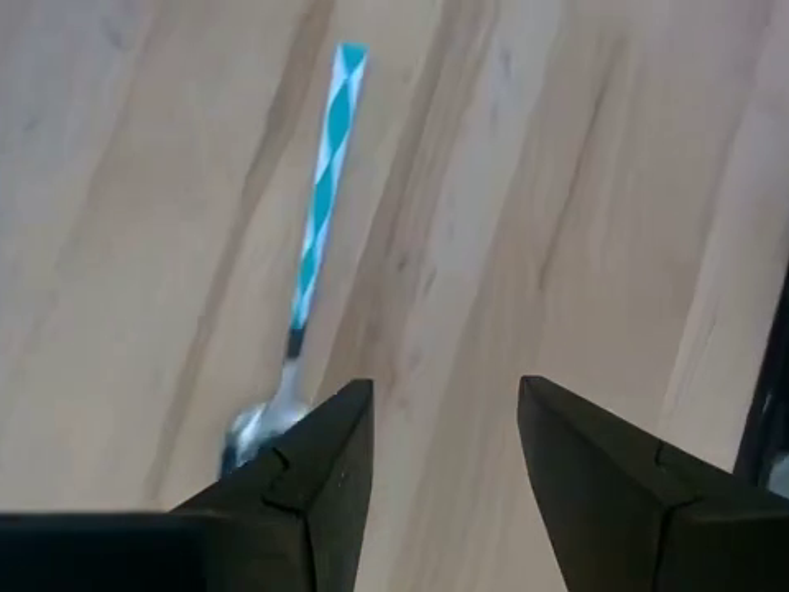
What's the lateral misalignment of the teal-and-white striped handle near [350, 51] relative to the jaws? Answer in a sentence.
Measured left/right from the fingertips, the teal-and-white striped handle sits 2.6 cm to the left.

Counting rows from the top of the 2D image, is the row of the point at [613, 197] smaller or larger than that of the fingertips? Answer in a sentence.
The row number is smaller for the point at [613, 197].

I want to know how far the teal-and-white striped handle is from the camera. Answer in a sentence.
Looking through the camera, the teal-and-white striped handle is about 19.3 cm away.

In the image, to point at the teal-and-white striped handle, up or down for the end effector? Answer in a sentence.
In image space, the end effector points at the teal-and-white striped handle after moving up.

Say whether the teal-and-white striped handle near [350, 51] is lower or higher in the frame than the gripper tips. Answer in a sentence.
The teal-and-white striped handle near [350, 51] is higher in the frame.

